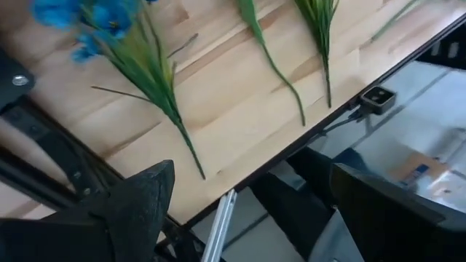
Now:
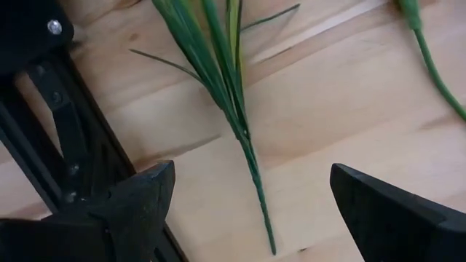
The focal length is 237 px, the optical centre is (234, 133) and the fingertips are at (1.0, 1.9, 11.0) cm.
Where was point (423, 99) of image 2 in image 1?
[270, 77]
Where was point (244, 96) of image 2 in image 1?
[175, 98]
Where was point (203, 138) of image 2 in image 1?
[148, 126]
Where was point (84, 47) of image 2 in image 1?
[36, 83]
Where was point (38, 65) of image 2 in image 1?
[11, 109]
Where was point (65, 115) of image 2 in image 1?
[50, 141]
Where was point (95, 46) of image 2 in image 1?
[45, 79]
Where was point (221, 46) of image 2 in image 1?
[160, 77]
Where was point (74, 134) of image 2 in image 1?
[63, 152]
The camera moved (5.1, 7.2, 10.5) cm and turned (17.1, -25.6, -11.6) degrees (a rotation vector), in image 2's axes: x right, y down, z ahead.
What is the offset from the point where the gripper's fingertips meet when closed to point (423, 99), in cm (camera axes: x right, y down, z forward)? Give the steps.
Match in image 1: (270, 77)
Lens distortion: small
With the camera's turn undone = (270, 77) rotated by (-17.1, 25.6, 11.6) degrees = (398, 168)
Shift in y = 168 − 99 = 69 px
Pixels from centre = 168 − 133 = 35 px
Depth = (focal length × move down − pixels from centre × move ahead) / shift = (237 × 7.2 − 35 × 10.5) / 69 = (1706.4 − 367.5) / 69 = 1338.9 / 69 = 19.4 cm
Right of the camera ≈ 15.7 cm
Down from the camera ≈ -2.8 cm
From the fingertips = (right, down, depth) − fingertips = (15.7, -2.8, 19.4) − (1.0, 1.9, 11.0) = (14.7, -4.7, 8.4) cm
Between the fingers? no
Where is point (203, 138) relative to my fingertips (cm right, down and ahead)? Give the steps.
Match in image 1: (148, 126)
Lens distortion: small
With the camera's turn undone = (148, 126) rotated by (-17.1, 25.6, 11.6) degrees = (252, 191)
Shift in y = 191 − 138 = 53 px
Pixels from centre = 191 − 133 = 58 px
Depth = (focal length × move down − pixels from centre × move ahead) / shift = (237 × 7.2 − 58 × 10.5) / 53 = (1706.4 − 609) / 53 = 1097.4 / 53 = 20.7 cm
Right of the camera = (x − centre x) × depth / focal length = (203 − 234) × 20.7 / 237 = -2.7 cm
Down from the camera = (y − centre y) × depth / focal length = (138 − 133) × 20.7 / 237 = 0.4 cm
From the fingertips = (right, down, depth) − fingertips = (-2.7, 0.4, 20.7) − (1.0, 1.9, 11.0) = (-3.7, -1.5, 9.7) cm
Between the fingers? no
